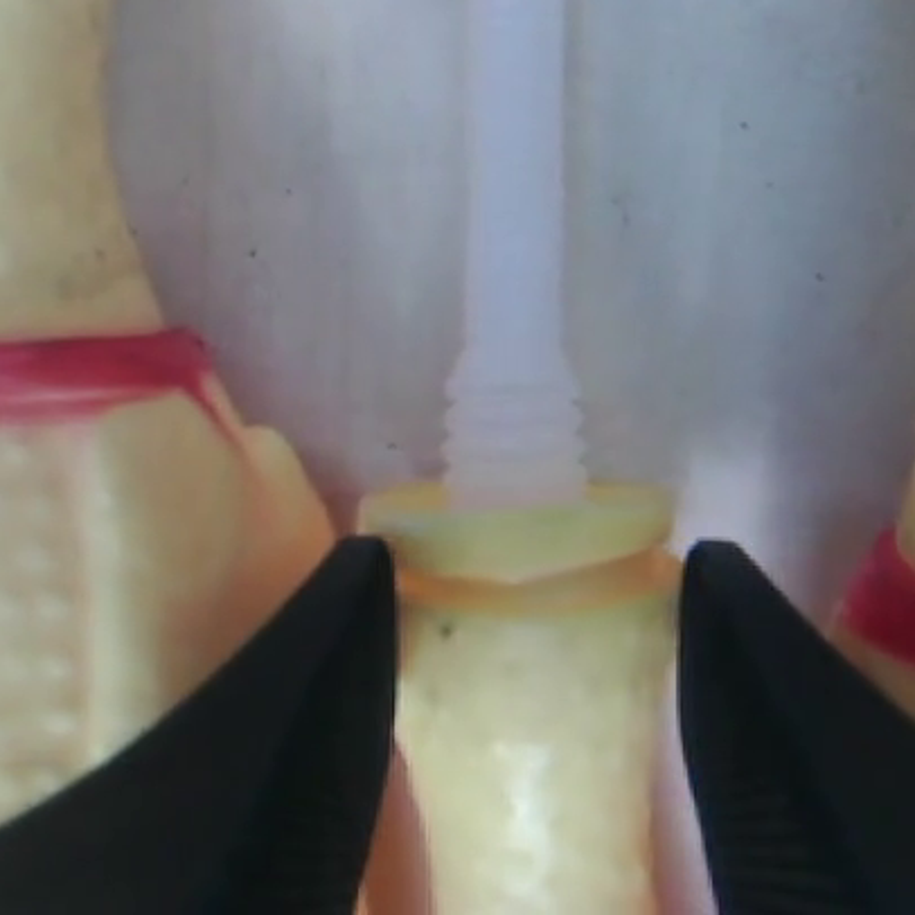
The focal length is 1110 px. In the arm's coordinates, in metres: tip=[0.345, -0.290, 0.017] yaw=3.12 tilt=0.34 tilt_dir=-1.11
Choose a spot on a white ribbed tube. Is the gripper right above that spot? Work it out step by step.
White ribbed tube: at (514, 420)
Going straight down, the gripper lands at: (549, 619)
Offset right in the picture ≈ -0.008 m
Offset up in the picture ≈ 0.017 m
Picture right, in the arm's axes = (cos(yaw), sin(yaw)) = (cos(3.12), sin(3.12)) = (-1.000, 0.022)
Picture up, in the arm's axes = (-sin(yaw), cos(yaw)) = (-0.022, -1.000)
Move = offset right · picture right + offset up · picture up = -0.008 · (-1.000, 0.022) + 0.017 · (-0.022, -1.000) = (0.008, -0.017) m
New position = tip + move = (0.345, -0.290) + (0.008, -0.017) = (0.353, -0.307) m
Distance to move = √(0.008² + (-0.017)²) = 0.019 m
Lined up (within 0.02 m)? 0.019 < 0.02, so yes
